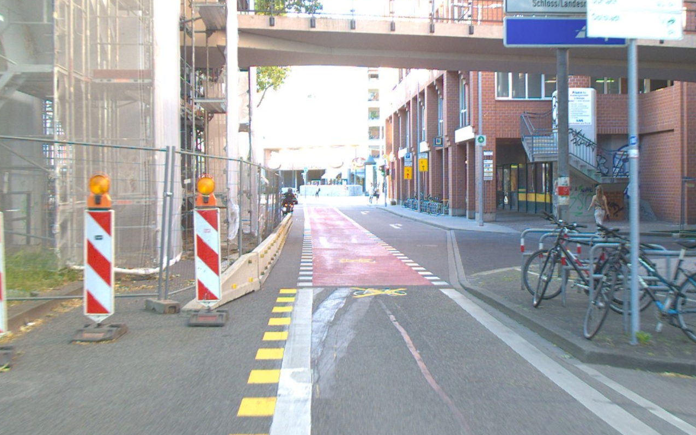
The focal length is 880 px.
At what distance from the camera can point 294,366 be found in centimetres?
790

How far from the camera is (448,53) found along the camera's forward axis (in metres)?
24.1

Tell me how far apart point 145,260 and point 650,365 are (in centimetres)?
1263

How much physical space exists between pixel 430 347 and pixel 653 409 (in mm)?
2905

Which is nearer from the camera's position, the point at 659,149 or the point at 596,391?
the point at 596,391

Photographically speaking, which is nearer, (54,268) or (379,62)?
(54,268)

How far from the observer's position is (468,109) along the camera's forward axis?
43351 mm

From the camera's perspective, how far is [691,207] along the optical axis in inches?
1300

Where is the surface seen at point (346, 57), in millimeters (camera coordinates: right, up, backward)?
(-40, 4161, -23968)

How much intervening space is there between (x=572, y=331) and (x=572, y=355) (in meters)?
0.72

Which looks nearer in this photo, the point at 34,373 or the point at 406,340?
the point at 34,373

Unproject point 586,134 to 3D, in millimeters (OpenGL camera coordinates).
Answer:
(9819, 3237, -35614)

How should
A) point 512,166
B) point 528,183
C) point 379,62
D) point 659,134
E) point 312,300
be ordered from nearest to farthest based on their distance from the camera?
point 312,300
point 379,62
point 659,134
point 528,183
point 512,166

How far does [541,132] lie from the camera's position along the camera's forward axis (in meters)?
39.4

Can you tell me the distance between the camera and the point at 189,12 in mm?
22727

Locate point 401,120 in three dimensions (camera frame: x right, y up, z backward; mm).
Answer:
(4376, 7523, -71154)

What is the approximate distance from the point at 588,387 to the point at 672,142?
29542 millimetres

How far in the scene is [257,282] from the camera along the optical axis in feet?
43.2

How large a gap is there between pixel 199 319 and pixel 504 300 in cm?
417

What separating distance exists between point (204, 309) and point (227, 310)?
278mm

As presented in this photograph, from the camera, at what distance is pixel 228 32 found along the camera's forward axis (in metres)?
19.4

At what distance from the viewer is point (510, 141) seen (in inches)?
1677

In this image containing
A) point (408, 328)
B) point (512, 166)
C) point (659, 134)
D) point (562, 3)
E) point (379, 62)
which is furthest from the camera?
point (512, 166)
